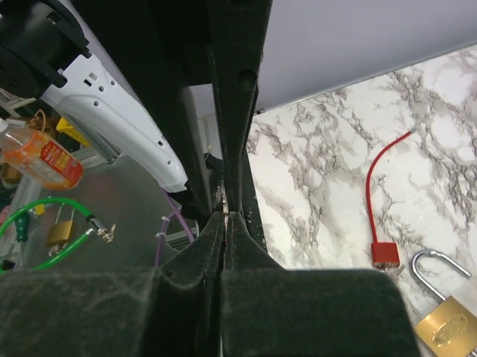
the padlock at pixel (448, 330) L/R = right
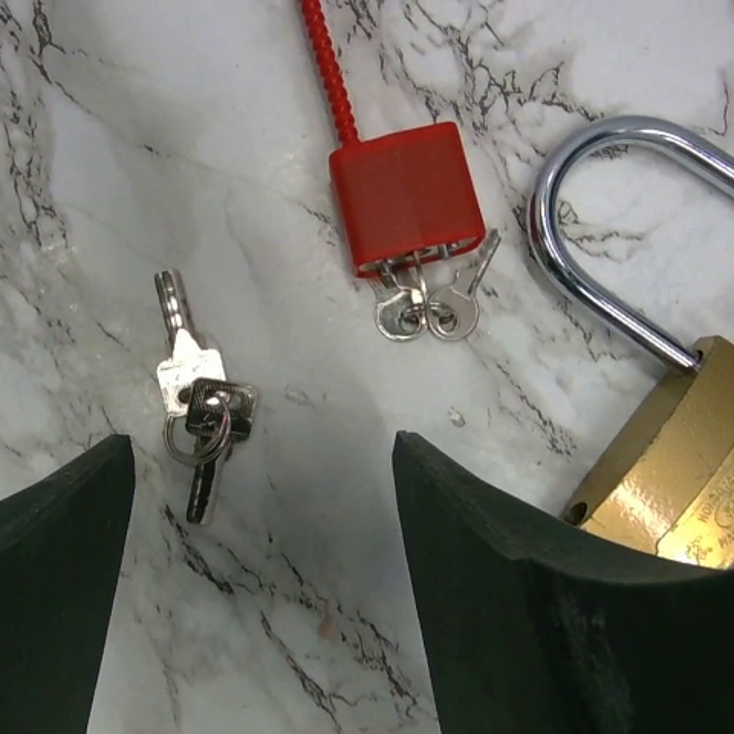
the small brass padlock at pixel (678, 490) L/R = right
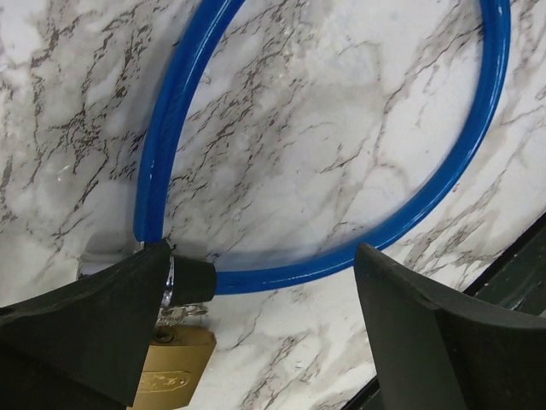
the brass padlock at pixel (181, 349) L/R = left
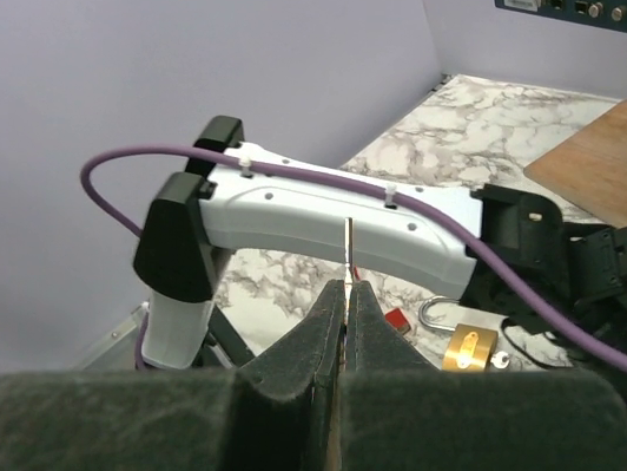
the small brass padlock at pixel (473, 345) L/R = right
